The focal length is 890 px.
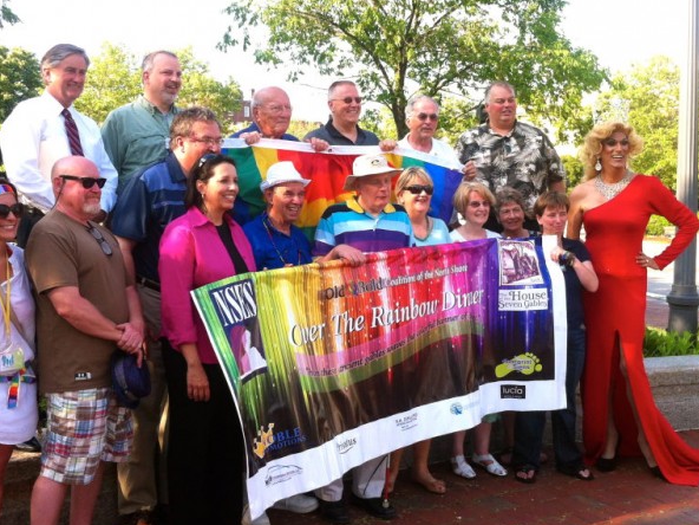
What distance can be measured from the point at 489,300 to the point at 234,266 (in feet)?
6.98

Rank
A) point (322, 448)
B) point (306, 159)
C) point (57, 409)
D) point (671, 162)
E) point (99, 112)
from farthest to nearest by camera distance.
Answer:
1. point (671, 162)
2. point (99, 112)
3. point (306, 159)
4. point (322, 448)
5. point (57, 409)

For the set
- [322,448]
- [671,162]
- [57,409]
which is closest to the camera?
[57,409]

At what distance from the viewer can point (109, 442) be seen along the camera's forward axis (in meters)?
4.51

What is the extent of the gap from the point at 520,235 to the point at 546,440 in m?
1.72

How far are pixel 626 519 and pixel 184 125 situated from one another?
3549 millimetres

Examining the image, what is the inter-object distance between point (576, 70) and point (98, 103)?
3175 cm

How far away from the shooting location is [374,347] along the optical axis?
5.43 m

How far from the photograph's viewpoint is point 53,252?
413cm

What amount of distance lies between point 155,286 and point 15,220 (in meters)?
1.04

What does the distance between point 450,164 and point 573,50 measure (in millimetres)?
16123

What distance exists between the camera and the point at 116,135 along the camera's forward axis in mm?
5676

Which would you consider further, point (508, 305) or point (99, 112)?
point (99, 112)

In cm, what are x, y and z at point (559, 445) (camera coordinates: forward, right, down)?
(641, 148, 129)

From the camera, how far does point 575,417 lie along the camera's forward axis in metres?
6.64

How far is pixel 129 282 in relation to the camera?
15.1ft

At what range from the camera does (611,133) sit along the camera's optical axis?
6419 mm

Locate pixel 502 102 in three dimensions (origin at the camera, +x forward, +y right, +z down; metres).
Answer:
(6.84, 1.18, -1.23)

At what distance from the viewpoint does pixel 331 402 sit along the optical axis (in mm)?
5138

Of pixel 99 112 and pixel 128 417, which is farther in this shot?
pixel 99 112

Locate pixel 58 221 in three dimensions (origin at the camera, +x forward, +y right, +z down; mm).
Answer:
(4209, -1393, -195)

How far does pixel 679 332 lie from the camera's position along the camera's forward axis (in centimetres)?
971

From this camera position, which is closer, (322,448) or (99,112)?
(322,448)
